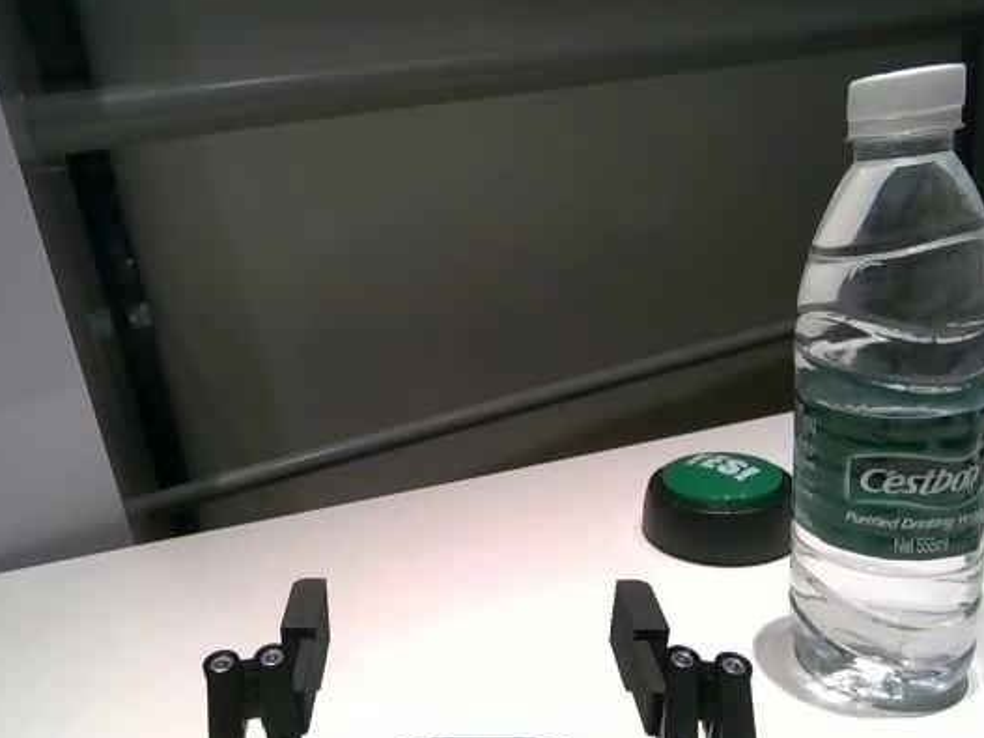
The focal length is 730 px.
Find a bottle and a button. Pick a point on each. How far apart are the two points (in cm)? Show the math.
Bottle: at (897, 406), depth ≈ 24.5 cm
Button: at (719, 505), depth ≈ 38.1 cm
Offset across the image ≈ 5.3 cm
Depth offset = 38.1 − 24.5 = 13.6 cm
Straight-line distance = √(offset across the image² + depth offset²) = √(5.3² + 13.6²) = 14.6 cm
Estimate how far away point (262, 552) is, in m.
0.50
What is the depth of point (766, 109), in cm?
102.7
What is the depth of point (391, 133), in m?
0.89
